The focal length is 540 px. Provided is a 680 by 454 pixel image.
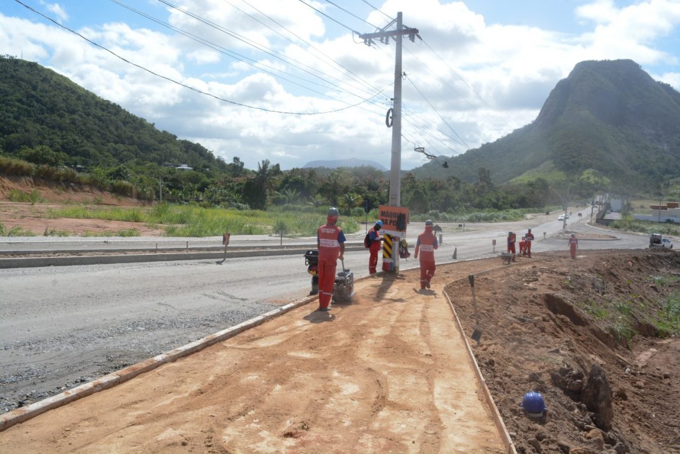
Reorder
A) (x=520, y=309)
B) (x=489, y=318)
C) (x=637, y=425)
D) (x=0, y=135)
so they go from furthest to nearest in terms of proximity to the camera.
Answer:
1. (x=0, y=135)
2. (x=520, y=309)
3. (x=489, y=318)
4. (x=637, y=425)

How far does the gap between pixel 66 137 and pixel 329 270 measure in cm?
7700

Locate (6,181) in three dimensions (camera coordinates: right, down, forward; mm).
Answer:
(-29192, -4007, 47406)

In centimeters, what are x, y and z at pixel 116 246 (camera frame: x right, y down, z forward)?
(-858, 73, 2080)

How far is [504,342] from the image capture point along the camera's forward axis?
9.09 metres

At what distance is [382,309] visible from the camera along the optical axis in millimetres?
9961

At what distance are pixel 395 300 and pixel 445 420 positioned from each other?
6257 millimetres

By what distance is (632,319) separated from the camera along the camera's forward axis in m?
17.6

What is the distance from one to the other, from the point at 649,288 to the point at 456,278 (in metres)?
15.4

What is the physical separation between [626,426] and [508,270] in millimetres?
11568

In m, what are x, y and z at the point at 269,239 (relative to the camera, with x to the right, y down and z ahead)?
(-4.02, 0.69, 31.00)

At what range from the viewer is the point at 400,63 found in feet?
54.8

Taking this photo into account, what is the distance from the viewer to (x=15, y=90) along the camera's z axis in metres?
79.0

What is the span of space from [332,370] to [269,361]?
77 centimetres

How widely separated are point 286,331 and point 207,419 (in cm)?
334

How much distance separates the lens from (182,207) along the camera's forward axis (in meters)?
47.6

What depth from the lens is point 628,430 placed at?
825 cm

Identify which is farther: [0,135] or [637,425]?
[0,135]

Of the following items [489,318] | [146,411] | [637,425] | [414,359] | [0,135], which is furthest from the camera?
[0,135]

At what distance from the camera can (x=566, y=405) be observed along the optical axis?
6.88 meters

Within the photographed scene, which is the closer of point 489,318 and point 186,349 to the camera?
point 186,349

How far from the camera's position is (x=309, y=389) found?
5406 millimetres

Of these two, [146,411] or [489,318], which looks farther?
[489,318]
